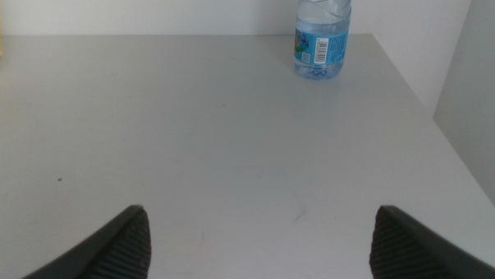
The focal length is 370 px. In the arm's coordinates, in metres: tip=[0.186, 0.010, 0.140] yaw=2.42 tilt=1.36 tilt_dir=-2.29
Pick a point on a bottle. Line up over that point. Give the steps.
Bottle: at (323, 3)
Where the gripper would land: below the picture
Error right in the picture ≈ 0.081 m
Error up in the picture ≈ 0.354 m
Picture right, in the arm's axes = (cos(yaw), sin(yaw)) = (cos(2.42), sin(2.42)) = (-0.751, 0.661)
Picture up, in the arm's axes = (-sin(yaw), cos(yaw)) = (-0.661, -0.751)
Move = error right × picture right + error up × picture up = 0.081 × (-0.751, 0.661) + 0.354 × (-0.661, -0.751) = (-0.295, -0.212) m
New position = tip + move = (0.186, 0.010) + (-0.295, -0.212) = (-0.109, -0.202) m
Length of the move = √((-0.295)² + (-0.212)²) = 0.363 m
Already lined up (within 0.02 m)? 0.363 ≥ 0.02, so no
